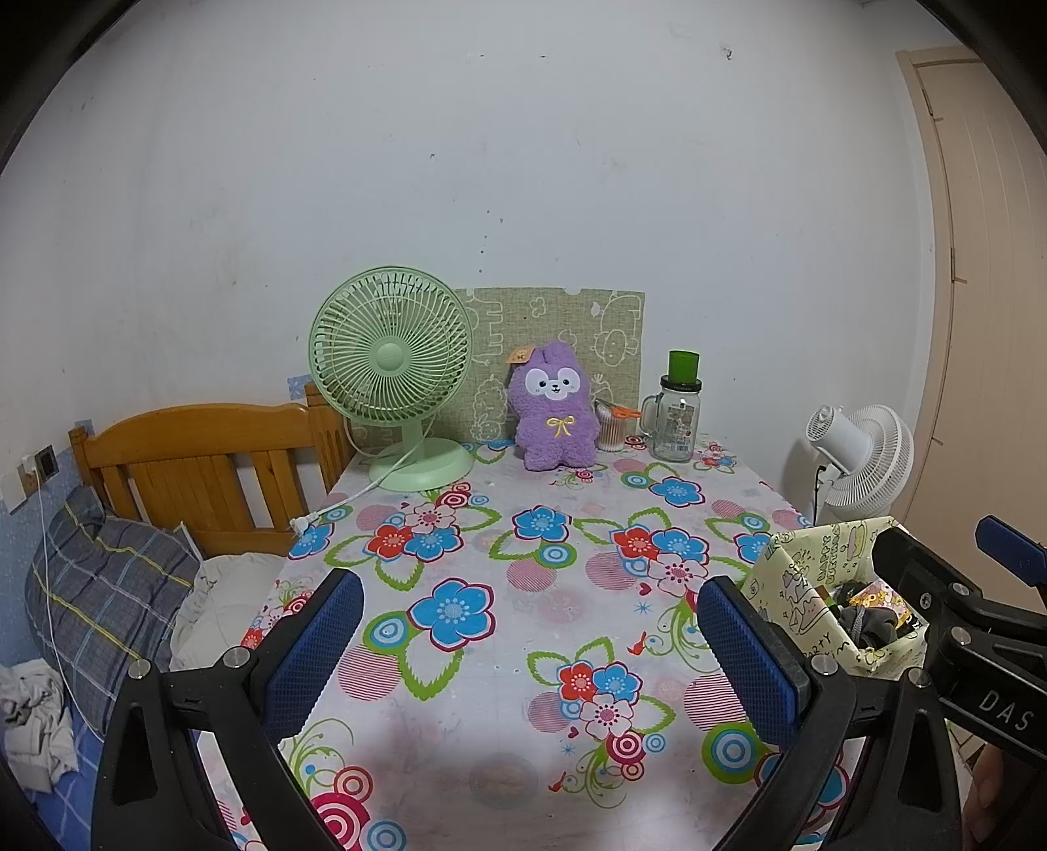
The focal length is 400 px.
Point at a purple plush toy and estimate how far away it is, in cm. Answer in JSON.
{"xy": [557, 429], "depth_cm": 62.8}
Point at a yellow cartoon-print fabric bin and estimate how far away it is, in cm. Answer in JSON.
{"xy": [841, 562], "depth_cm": 31.2}
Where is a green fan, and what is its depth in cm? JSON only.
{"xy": [390, 341], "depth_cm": 45.4}
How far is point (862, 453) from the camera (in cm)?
65.8
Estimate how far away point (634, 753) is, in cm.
22.5
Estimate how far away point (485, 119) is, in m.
0.52
